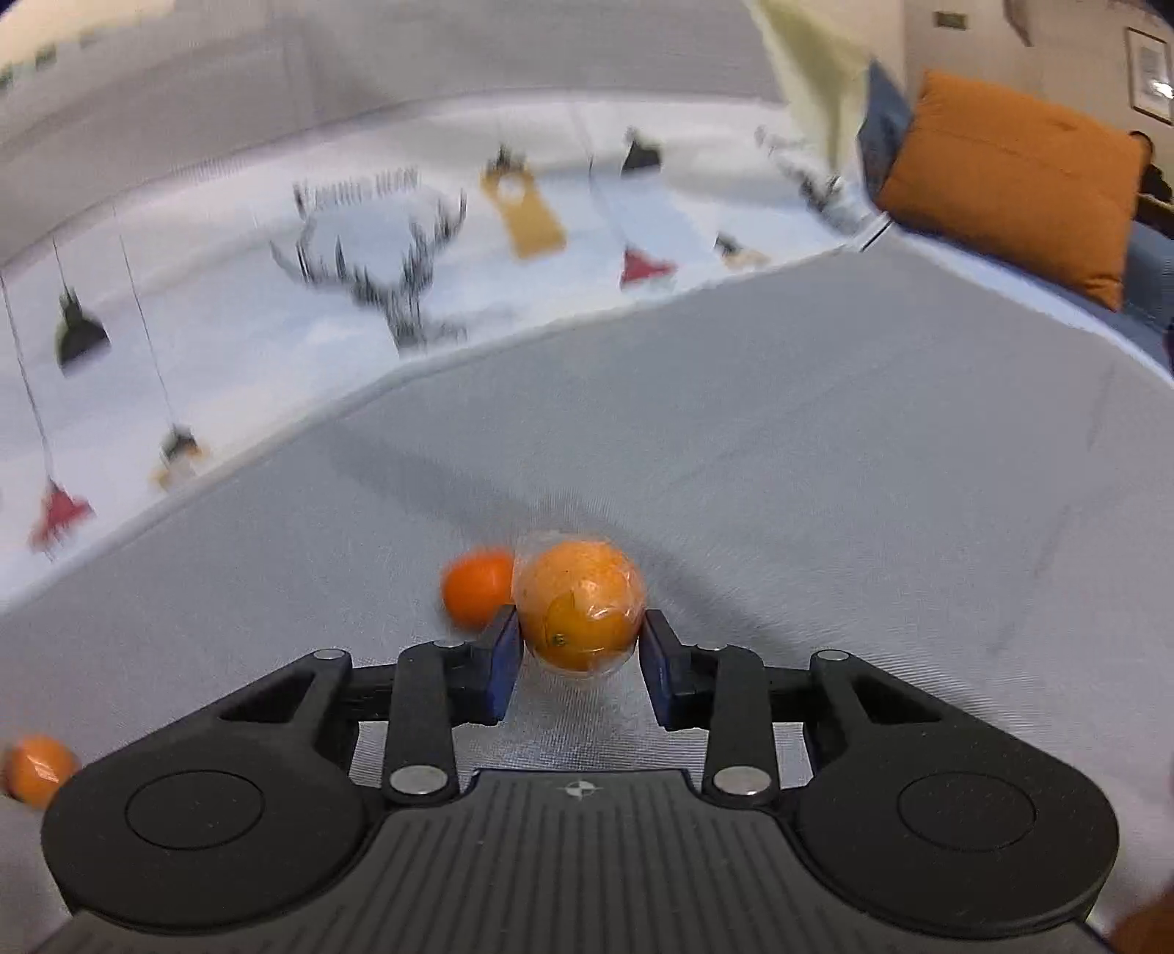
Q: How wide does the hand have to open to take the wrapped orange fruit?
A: about 3.2 centimeters
